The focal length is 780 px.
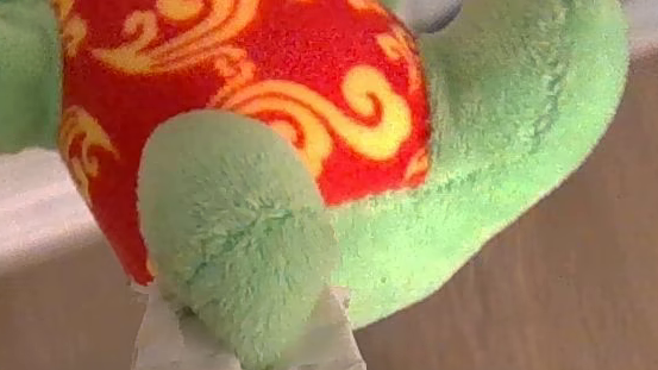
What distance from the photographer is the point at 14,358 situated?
2.427ft

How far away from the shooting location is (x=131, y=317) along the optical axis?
0.81 metres

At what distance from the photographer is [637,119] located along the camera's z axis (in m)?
1.26

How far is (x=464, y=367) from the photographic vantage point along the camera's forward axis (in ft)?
3.31

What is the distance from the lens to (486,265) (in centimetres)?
105.5

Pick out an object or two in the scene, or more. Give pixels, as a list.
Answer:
- green frog (472, 86)

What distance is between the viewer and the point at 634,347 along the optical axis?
3.809ft

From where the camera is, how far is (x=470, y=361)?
101.5 centimetres
